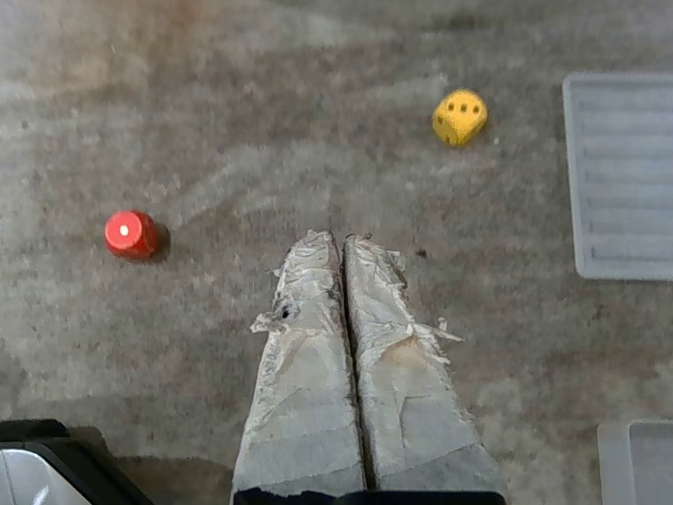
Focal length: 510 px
Which way, rightward or leftward in the camera's view, must the red die at (131,235) be slid to knock into the yellow die at (460,116)?
rightward
After a horizontal flip of the picture, would the lid at (648,176) sit further to the right or left than the yellow die at (460,116)?
left
Setting something down next to the lid at (648,176) but not between the red die at (131,235) and the lid at (648,176), which side of the lid at (648,176) should it go, right or left?
right
With only a small cloth at hand, which would be easier to cover completely, the red die at (131,235) or the lid at (648,176)?
the red die
